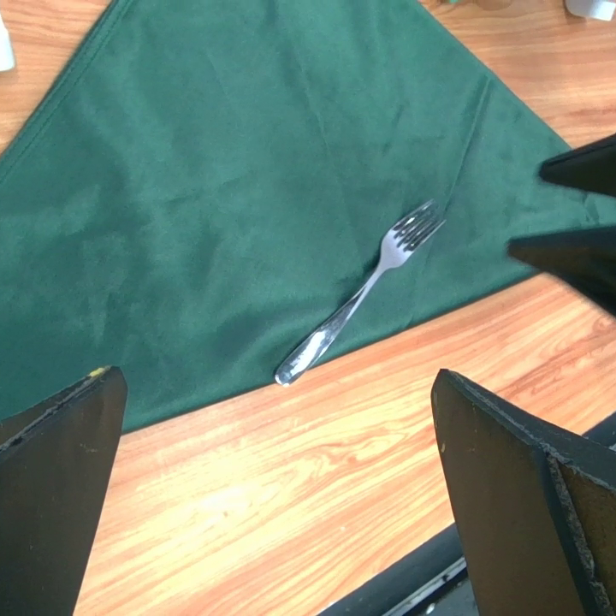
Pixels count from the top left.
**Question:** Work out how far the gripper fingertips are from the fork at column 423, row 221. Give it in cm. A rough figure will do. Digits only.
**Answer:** 27

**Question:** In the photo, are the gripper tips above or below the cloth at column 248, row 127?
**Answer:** below

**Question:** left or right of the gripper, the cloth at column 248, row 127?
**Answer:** left

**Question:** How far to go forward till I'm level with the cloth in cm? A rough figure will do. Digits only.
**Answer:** 21

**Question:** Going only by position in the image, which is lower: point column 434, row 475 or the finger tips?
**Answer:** point column 434, row 475

